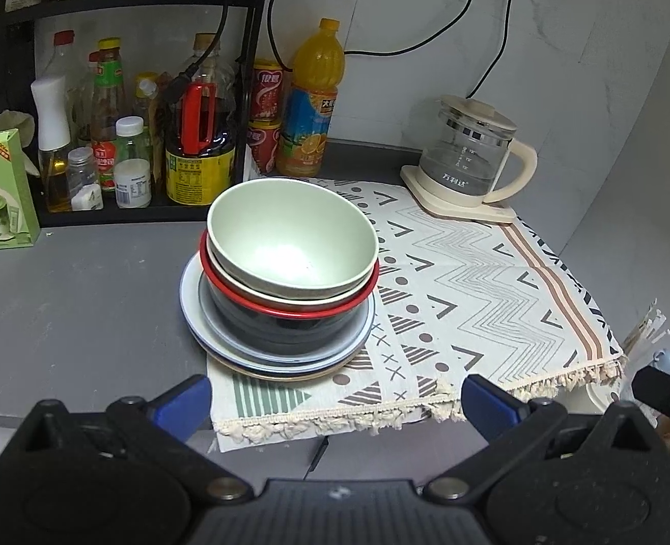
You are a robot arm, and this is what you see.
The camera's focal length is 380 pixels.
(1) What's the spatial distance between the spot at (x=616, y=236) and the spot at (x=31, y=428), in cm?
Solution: 137.3 cm
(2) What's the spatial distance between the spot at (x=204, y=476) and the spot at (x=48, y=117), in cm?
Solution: 52.5 cm
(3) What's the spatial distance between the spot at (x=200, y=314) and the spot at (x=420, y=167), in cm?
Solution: 50.8 cm
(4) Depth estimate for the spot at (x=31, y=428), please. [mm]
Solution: 64 mm
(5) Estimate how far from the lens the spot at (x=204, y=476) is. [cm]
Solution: 6.2 cm
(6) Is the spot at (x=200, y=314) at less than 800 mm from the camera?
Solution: Yes
